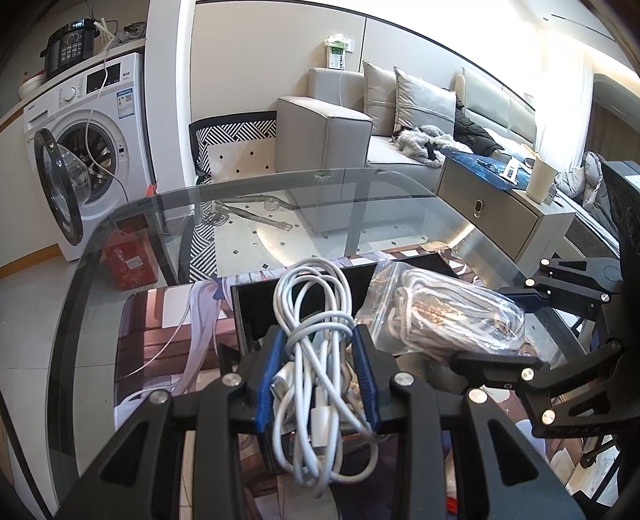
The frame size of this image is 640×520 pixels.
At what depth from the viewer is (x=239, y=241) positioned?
34.2 centimetres

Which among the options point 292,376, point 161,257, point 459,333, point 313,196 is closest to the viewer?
point 292,376

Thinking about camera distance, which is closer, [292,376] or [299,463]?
[299,463]

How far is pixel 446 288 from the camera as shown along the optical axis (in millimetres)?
146

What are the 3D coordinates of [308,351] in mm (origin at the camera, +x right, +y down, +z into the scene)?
(-5, 40, 105)

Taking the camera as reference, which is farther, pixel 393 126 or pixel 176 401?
pixel 393 126

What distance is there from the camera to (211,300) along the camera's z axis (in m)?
0.237

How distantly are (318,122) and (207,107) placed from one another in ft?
2.723

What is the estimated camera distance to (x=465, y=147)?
108.9 centimetres

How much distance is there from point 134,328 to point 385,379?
243 millimetres

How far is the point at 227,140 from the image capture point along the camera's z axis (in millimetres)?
1310

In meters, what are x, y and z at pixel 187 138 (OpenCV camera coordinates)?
(-0.677, -0.634, 1.047)

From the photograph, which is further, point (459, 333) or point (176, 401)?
point (459, 333)

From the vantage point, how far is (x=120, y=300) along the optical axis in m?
0.218

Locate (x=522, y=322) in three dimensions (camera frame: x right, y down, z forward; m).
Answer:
(0.130, 0.039, 0.117)

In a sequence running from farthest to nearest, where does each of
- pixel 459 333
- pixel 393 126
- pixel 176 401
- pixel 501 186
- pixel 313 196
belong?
pixel 393 126
pixel 501 186
pixel 313 196
pixel 459 333
pixel 176 401

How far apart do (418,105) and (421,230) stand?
1104mm

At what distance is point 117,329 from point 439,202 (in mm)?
588

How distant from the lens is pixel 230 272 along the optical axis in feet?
0.946

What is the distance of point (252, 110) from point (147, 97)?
0.750m

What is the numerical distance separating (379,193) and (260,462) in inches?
20.66

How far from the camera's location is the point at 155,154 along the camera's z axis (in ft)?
2.553

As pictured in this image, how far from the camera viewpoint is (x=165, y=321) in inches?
8.25
